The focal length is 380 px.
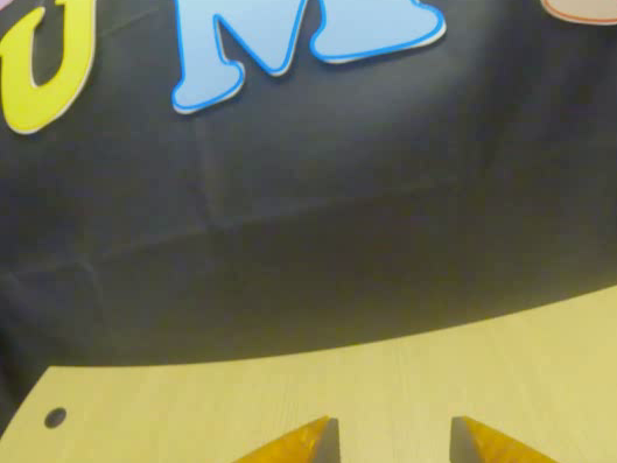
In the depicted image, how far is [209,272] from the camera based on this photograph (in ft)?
1.713

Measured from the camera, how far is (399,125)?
406 millimetres

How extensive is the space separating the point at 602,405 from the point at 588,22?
0.497 m

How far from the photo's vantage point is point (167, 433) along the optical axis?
0.348 meters

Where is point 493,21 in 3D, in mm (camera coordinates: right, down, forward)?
(189, -281, 340)

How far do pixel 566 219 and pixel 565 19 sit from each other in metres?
0.300

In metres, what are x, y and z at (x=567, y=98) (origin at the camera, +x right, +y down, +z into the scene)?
(0.295, -0.197, 0.362)

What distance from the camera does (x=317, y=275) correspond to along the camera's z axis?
486 millimetres

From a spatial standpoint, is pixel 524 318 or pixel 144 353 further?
pixel 144 353

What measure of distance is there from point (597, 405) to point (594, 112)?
39.0 cm

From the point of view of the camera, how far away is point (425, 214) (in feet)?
1.428

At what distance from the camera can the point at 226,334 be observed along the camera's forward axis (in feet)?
1.802

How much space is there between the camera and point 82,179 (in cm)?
54.0

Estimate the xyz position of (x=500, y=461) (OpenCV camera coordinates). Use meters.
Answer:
(0.055, 0.077, 0.084)

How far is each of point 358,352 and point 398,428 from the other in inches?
5.44

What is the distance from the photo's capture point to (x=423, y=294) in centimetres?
46.9

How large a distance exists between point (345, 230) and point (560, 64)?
0.353 metres

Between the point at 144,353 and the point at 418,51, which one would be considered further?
the point at 144,353

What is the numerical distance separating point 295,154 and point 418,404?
335mm

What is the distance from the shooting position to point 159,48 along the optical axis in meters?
0.448

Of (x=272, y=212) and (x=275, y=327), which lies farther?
(x=275, y=327)

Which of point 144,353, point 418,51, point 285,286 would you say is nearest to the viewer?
point 418,51

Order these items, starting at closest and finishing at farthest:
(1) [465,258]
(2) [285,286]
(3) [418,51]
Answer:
(3) [418,51], (1) [465,258], (2) [285,286]
